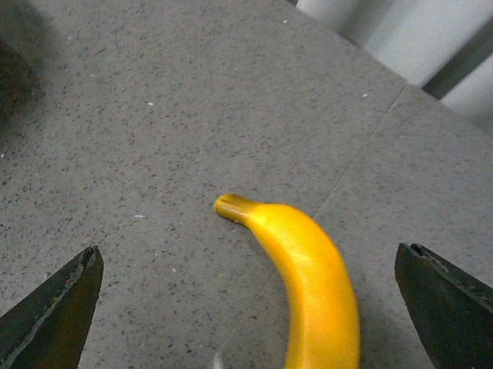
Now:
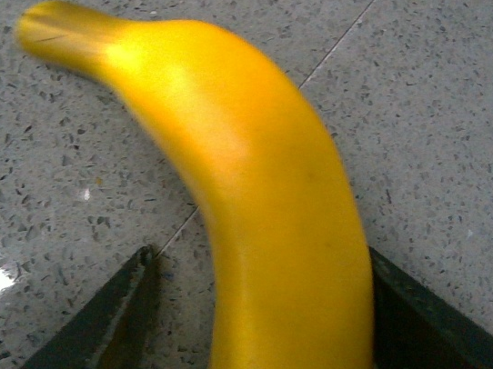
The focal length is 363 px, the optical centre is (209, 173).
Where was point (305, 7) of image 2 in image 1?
[305, 187]
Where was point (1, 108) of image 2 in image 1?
[181, 245]
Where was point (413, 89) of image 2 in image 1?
[369, 220]
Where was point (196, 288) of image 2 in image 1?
[268, 323]
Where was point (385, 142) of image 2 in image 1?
[357, 248]
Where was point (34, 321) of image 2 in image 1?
[199, 336]
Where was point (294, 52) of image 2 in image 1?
[303, 208]
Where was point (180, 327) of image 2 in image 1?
[263, 342]
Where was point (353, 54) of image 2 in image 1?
[333, 206]
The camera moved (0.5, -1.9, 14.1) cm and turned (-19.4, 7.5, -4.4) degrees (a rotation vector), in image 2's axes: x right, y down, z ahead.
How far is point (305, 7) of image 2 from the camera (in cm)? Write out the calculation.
Match in image 1: (305, 187)
Lens distortion: small
Without the rotation = (305, 187) rotated by (19.4, -7.5, 4.4) degrees = (262, 68)
Parallax in y = 68 − 7 = 61 px
Pixels from centre = 68 − 173 = -105 px
Depth = (focal length × move down − pixels from centre × move ahead) ÷ parallax = (363 × (-1.9) − (-105) × 14.1) ÷ 61 = (-689.7 − (-1480.5)) ÷ 61 = 790.8 ÷ 61 = 13.0 cm
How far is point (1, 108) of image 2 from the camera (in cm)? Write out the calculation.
Match in image 1: (181, 245)
Lens distortion: small
Without the rotation = (181, 245) rotated by (19.4, -7.5, 4.4) degrees = (132, 117)
Parallax in x = 132 − 1 = 131 px
Pixels from centre = 132 − 209 = -77 px
Depth = (focal length × move right − pixels from centre × move ahead) ÷ parallax = (363 × 0.5 − (-77) × 14.1) ÷ 131 = (181.5 − (-1085.7)) ÷ 131 = 1267.2 ÷ 131 = 9.7 cm
